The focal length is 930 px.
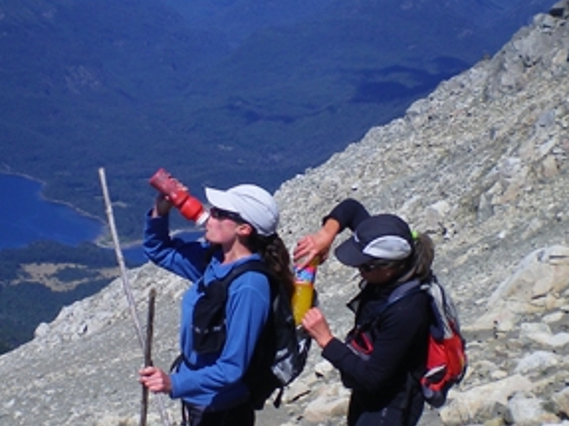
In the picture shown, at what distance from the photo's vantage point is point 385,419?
15.9 ft

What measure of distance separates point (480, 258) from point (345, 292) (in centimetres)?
236

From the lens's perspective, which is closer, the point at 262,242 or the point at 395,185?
the point at 262,242

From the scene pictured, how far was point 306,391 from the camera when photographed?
32.5ft

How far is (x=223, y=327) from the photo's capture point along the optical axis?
4507 mm

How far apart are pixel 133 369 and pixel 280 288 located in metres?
9.59

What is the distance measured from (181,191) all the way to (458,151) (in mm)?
18447

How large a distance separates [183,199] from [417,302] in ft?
4.32

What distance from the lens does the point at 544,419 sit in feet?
24.8

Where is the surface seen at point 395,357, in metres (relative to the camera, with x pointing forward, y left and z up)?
(4.58, -0.53, -0.70)

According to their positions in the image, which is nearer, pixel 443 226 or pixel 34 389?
pixel 34 389

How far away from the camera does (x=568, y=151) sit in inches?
736

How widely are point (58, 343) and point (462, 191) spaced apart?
9137 millimetres

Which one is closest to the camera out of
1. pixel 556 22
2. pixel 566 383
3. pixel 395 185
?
pixel 566 383

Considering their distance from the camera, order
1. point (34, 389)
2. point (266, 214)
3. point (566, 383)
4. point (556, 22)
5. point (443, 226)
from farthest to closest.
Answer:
point (556, 22)
point (443, 226)
point (34, 389)
point (566, 383)
point (266, 214)

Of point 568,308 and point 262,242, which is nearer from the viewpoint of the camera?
point 262,242

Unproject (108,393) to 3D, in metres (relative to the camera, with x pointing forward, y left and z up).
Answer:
(12.32, 2.37, -2.44)

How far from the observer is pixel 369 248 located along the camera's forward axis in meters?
4.59

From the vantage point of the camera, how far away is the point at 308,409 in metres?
9.20

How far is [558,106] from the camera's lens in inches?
823

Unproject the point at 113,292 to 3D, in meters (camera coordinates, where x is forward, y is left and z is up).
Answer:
(22.41, 4.16, -1.94)

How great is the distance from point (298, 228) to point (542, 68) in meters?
8.77

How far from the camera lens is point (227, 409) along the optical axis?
4651 mm
